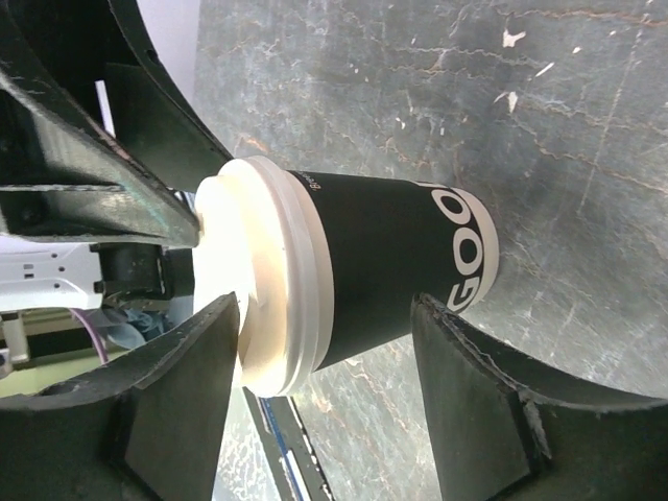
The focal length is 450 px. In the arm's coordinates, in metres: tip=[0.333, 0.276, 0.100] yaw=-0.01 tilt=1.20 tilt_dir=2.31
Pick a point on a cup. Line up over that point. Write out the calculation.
Cup: at (327, 245)
Spot straight below the gripper: (469, 282)
Error right in the picture: about 0.009 m, ignoring height (the point only appears left of the landing spot because of the viewpoint)
Error up in the picture: about 0.020 m
Picture right, in the arm's axes = (cos(yaw), sin(yaw)) = (cos(-0.01), sin(-0.01)) = (1.000, -0.010)
Picture up, in the arm's axes = (-sin(yaw), cos(yaw)) = (0.010, 1.000)
Move = error right * picture right + error up * picture up = 0.009 * (1.000, -0.010) + 0.020 * (0.010, 1.000) = (0.009, 0.020) m
New position = tip + move = (0.333, 0.276) + (0.009, 0.020) = (0.342, 0.296) m
Length of the move = sqrt(0.009^2 + 0.020^2) = 0.022 m
Lined up before moving (within 0.02 m)? 0.022 >= 0.02, so no
